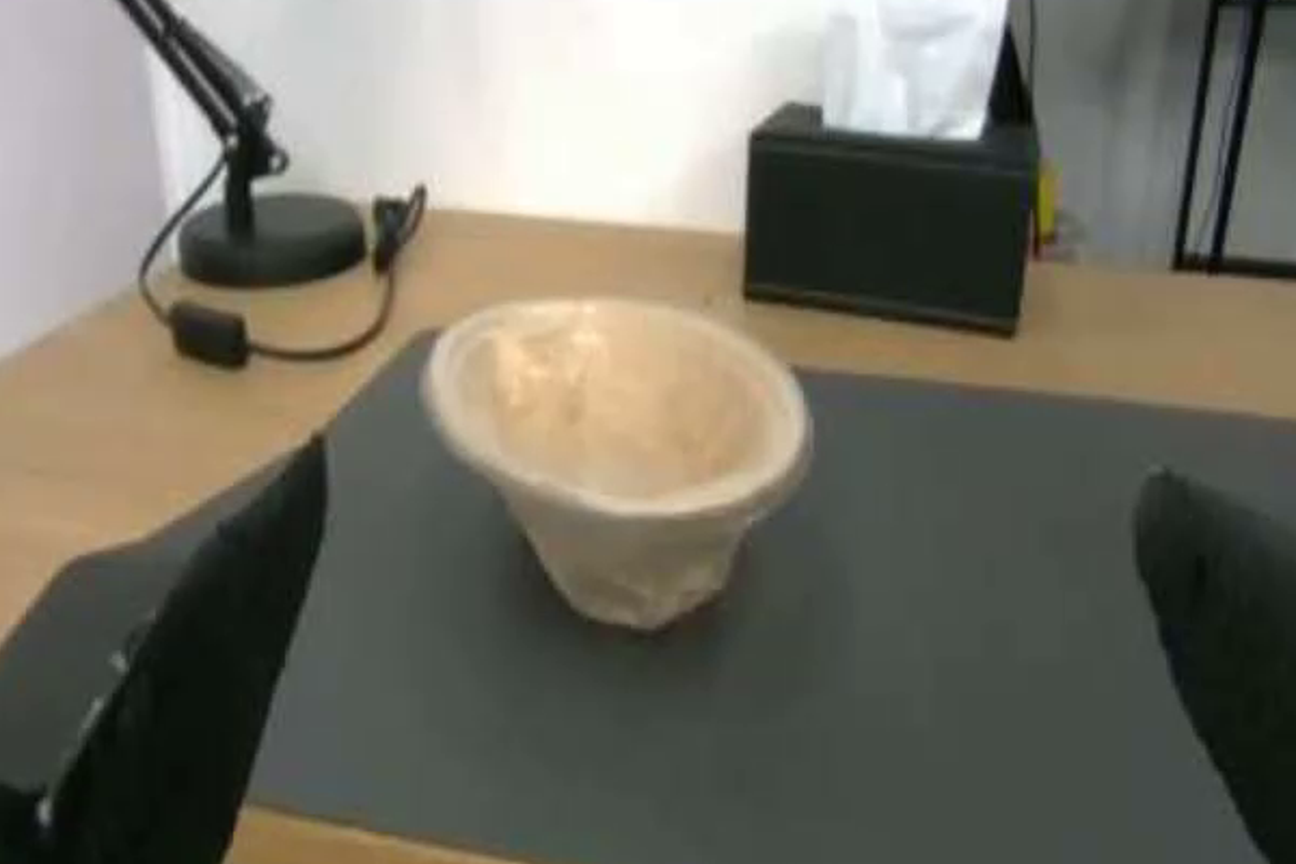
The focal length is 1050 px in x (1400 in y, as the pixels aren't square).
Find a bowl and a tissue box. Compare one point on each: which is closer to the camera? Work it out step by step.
Bowl: at (638, 430), depth ~ 52.1 cm
Tissue box: at (867, 225), depth ~ 73.5 cm
Depths: 52.1 < 73.5
Closer to the camera: bowl
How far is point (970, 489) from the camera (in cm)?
55.0
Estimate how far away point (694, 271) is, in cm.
84.0
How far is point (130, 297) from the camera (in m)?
0.774
